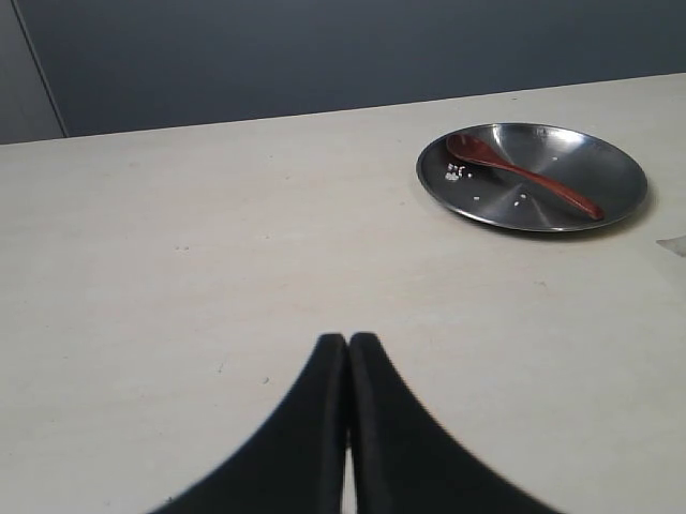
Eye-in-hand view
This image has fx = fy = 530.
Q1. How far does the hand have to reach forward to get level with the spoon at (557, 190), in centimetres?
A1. ~33.9cm

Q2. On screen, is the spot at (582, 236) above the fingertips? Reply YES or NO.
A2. YES

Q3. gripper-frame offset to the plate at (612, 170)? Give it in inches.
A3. right by 9.6in, down by 1.8in, forward by 14.6in

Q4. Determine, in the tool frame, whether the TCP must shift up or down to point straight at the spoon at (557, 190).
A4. down

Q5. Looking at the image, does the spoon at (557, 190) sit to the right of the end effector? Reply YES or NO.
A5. YES

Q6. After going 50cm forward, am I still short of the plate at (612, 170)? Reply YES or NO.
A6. NO

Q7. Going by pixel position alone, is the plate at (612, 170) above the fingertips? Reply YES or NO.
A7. YES

